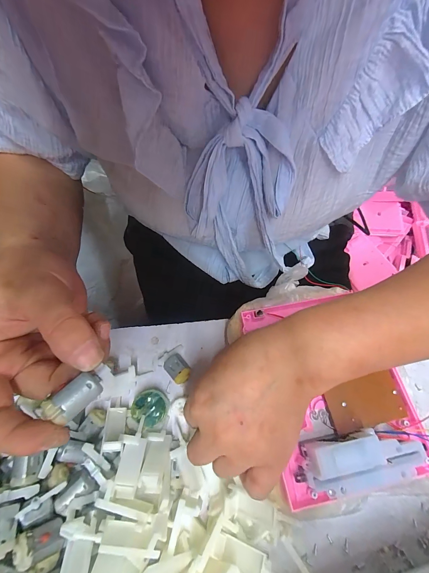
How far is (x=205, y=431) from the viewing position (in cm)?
17.3

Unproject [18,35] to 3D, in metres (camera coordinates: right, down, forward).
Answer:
(-0.118, -0.151, 0.155)

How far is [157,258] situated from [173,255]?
0.029 meters

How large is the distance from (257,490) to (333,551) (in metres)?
0.119

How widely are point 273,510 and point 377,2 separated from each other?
0.325m

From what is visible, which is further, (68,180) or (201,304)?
(201,304)

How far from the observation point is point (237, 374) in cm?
18.0

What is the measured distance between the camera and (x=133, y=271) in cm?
67.1

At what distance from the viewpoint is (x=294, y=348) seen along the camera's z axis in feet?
0.590

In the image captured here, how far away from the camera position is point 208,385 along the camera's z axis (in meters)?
0.180

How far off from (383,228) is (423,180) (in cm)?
65.9

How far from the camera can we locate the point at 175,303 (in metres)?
0.465

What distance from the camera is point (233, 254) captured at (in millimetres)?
276

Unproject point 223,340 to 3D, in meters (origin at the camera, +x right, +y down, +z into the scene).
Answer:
(0.010, 0.061, 0.289)

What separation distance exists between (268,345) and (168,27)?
0.662 feet

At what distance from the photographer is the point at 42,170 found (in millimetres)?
270

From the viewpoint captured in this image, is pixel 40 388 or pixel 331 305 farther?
pixel 331 305

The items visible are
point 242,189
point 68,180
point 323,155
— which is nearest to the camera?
point 323,155

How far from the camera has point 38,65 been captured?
16.7cm

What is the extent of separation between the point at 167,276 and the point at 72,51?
13.07 inches

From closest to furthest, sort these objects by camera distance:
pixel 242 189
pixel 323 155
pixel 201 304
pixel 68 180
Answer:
pixel 323 155, pixel 242 189, pixel 68 180, pixel 201 304

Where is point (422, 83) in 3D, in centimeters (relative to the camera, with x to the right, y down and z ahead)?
(12.8, -12.5, 15.8)
